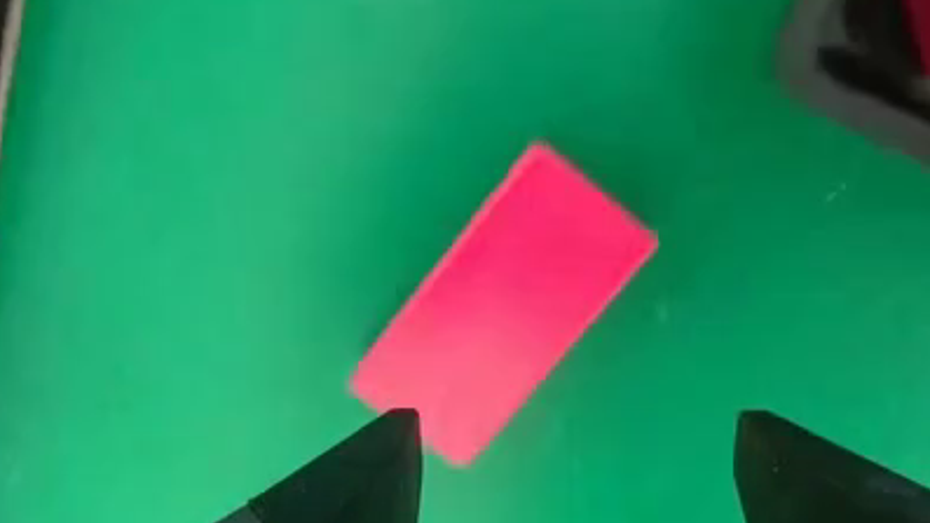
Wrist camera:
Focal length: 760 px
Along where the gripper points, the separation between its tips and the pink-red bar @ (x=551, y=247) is 5.2 cm.
